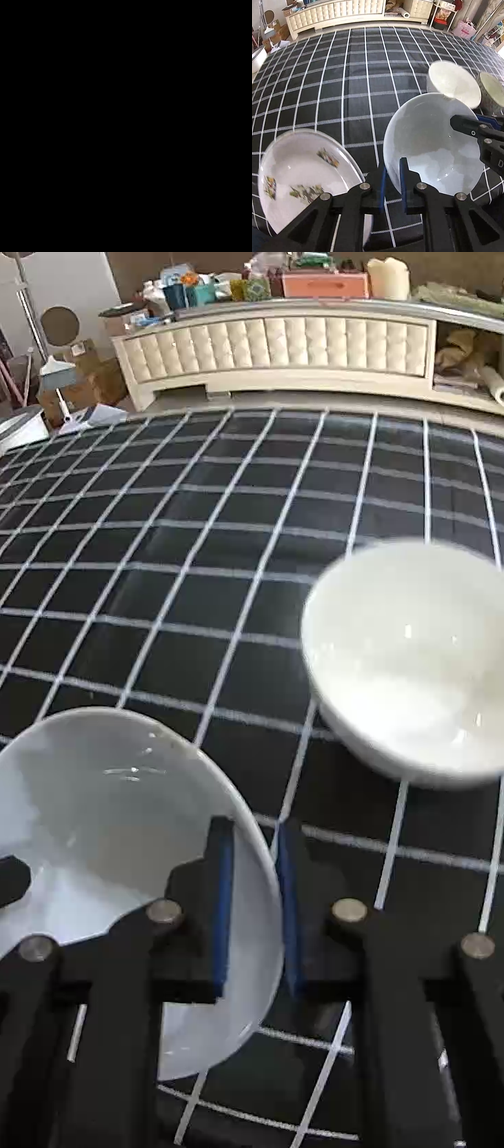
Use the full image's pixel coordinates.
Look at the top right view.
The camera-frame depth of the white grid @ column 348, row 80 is 0.24 m.
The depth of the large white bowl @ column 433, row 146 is 0.14 m.
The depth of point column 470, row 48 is 0.34 m.
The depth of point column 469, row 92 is 0.20 m.
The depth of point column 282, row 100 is 0.22 m.
